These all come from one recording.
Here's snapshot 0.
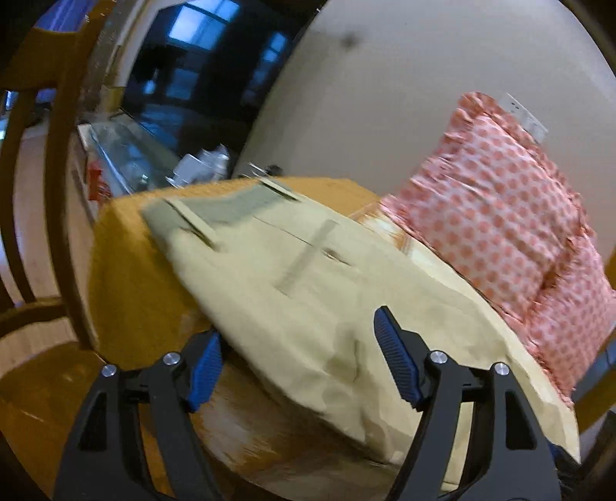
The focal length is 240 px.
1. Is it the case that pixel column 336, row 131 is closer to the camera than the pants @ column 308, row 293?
Nope
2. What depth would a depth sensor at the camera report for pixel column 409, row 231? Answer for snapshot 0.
48 centimetres
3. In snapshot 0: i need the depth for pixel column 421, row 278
24 centimetres
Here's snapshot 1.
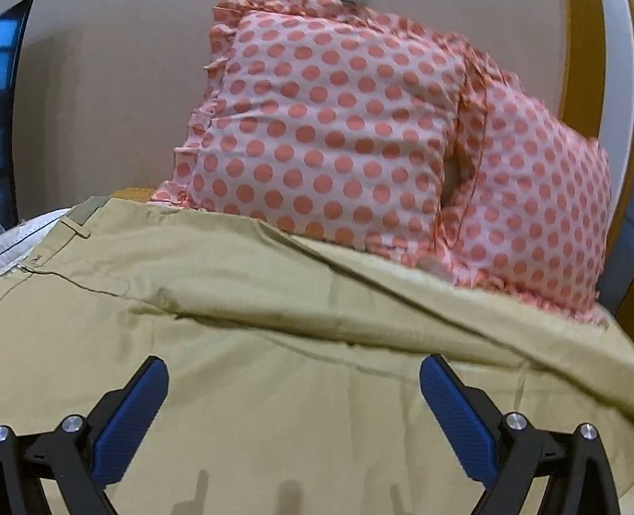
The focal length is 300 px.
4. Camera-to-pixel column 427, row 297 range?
34 centimetres
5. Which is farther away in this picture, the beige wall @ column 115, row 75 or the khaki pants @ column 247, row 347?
The beige wall
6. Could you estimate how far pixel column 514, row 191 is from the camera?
44 centimetres
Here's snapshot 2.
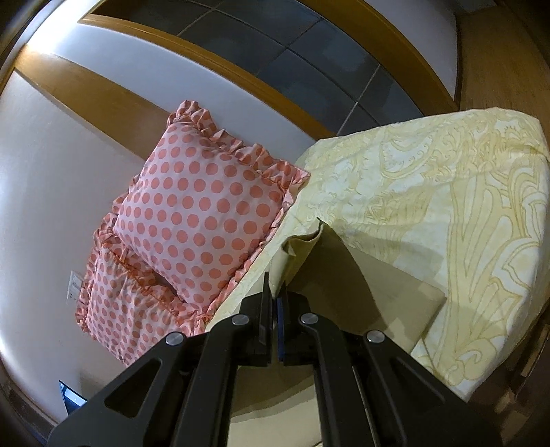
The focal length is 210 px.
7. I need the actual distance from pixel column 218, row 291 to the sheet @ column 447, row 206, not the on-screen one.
48 centimetres
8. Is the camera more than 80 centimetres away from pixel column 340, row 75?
Yep
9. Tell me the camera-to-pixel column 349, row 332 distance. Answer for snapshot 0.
13 centimetres
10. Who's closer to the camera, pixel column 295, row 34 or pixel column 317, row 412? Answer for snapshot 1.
Pixel column 317, row 412
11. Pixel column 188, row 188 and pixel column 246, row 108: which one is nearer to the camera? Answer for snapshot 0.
Pixel column 188, row 188
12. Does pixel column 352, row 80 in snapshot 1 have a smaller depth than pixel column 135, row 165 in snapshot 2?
Yep
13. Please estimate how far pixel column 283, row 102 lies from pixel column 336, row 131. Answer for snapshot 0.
23 centimetres
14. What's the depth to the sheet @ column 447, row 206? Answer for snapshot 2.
12 centimetres
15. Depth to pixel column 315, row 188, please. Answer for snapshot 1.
45 centimetres
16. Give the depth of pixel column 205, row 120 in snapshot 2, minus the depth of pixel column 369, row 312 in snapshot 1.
25 centimetres
